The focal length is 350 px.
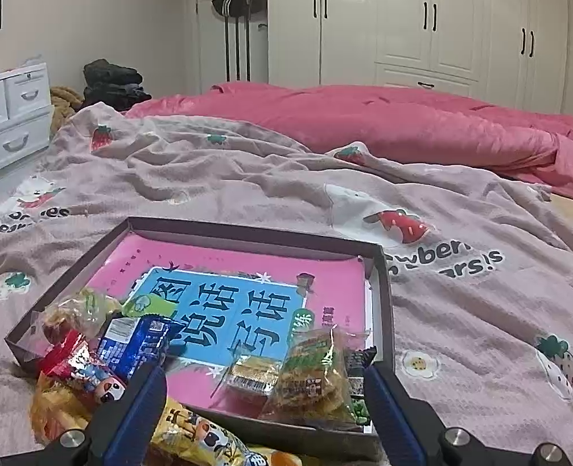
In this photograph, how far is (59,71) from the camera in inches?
64.45

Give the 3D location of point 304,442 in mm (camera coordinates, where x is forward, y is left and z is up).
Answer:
(181, -12, -123)

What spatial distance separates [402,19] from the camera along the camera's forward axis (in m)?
2.113

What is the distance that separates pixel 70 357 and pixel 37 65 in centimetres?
166.4

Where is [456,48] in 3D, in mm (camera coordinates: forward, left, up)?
(2117, -1258, 1404)

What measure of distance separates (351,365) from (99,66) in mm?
2379

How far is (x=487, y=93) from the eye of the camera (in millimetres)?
2208

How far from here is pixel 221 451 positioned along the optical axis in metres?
0.160

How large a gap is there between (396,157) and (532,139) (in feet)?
1.420

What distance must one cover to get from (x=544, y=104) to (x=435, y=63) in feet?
3.179

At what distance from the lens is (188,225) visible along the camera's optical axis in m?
0.396

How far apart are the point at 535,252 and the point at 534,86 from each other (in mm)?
2619

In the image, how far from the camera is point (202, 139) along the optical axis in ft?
2.138

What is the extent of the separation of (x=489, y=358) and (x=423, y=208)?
267 mm

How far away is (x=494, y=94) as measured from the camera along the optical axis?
2196mm

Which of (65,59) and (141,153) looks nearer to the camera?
(141,153)

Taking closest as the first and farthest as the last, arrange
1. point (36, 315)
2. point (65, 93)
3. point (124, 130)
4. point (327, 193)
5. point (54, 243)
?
1. point (36, 315)
2. point (54, 243)
3. point (327, 193)
4. point (124, 130)
5. point (65, 93)

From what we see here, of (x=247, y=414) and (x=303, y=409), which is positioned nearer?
(x=303, y=409)

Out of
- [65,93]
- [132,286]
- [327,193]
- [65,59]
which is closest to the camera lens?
[132,286]

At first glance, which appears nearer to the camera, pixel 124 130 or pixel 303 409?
pixel 303 409

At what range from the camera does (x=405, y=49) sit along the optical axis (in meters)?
2.221

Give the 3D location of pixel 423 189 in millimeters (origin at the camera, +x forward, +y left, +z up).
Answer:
(509, -210, 71)

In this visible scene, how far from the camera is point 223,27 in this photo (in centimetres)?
292.9
